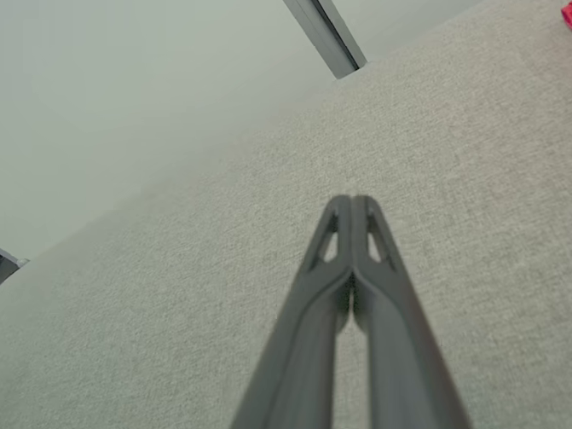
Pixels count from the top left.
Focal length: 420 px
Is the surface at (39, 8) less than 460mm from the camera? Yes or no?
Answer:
No
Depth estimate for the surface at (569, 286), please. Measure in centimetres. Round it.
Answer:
15cm
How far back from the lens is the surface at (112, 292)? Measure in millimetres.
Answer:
383mm
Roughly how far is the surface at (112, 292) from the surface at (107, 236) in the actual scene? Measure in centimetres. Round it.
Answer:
13cm
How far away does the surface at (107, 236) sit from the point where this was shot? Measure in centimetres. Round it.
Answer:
50cm
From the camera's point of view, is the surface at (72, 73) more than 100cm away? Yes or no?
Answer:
No
